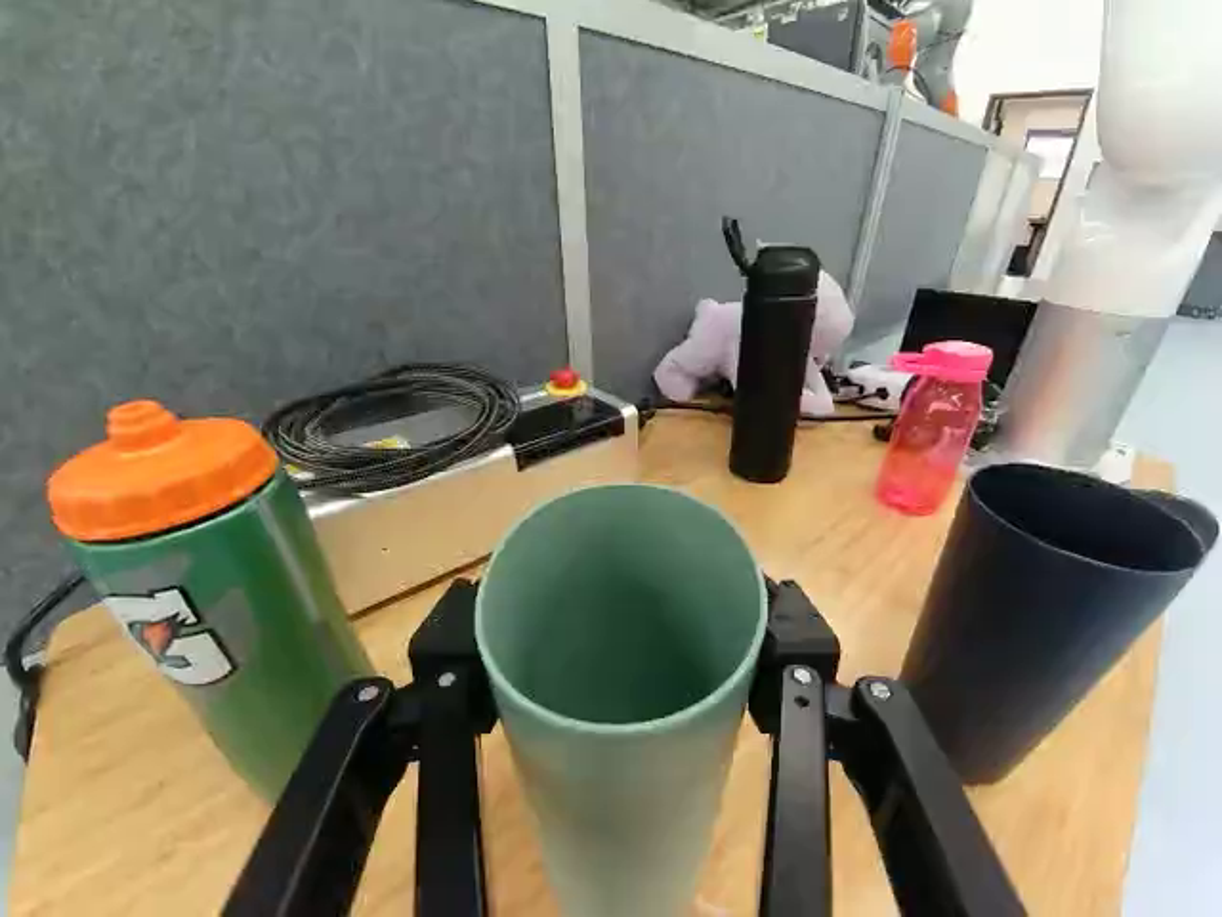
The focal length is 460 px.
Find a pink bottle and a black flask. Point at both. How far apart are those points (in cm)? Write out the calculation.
Pink bottle: pixel (936, 430), depth ~ 43.6 cm
Black flask: pixel (772, 365), depth ~ 47.4 cm
Gap across the image ~ 16.2 cm
Depth gap = 47.4 - 43.6 = 3.8 cm
Straight-line distance = sqrt(gap across the image**2 + depth gap**2) = sqrt(16.2**2 + 3.8**2) = 16.6 cm
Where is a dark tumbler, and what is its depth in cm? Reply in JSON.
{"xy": [1041, 612], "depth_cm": 19.0}
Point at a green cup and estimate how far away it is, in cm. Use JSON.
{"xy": [642, 801], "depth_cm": 11.0}
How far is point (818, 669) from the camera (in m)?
0.125
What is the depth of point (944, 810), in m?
0.090
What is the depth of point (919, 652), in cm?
25.4
